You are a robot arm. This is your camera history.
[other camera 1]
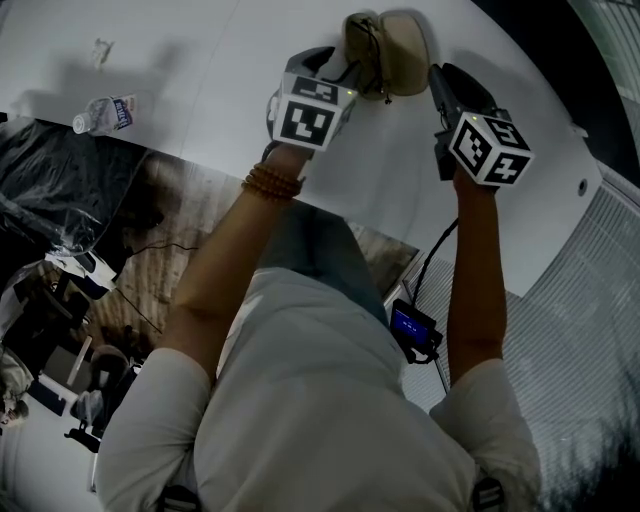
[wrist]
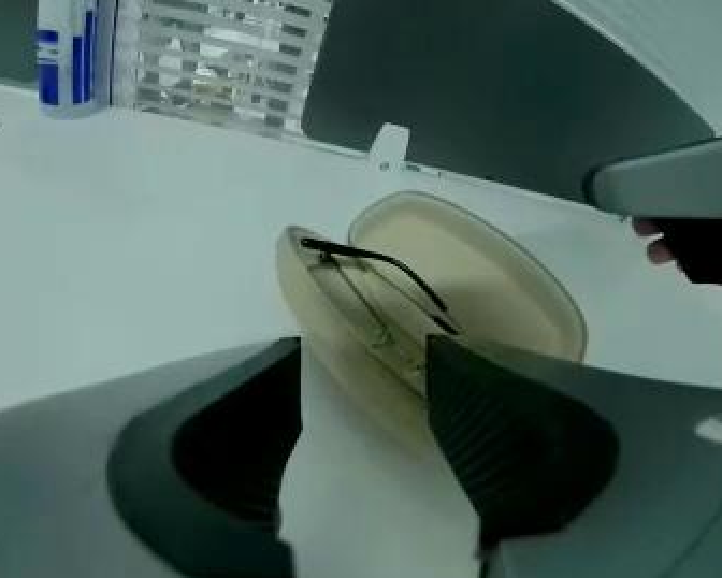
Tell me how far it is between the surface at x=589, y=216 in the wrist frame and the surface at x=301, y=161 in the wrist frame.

49.1 centimeters

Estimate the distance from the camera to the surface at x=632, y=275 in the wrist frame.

39.9 centimeters

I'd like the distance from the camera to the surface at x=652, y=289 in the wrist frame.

39.6 centimeters

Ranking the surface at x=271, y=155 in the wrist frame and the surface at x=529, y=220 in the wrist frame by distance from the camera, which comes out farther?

the surface at x=529, y=220 in the wrist frame

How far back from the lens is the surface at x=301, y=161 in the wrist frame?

32.6 centimeters

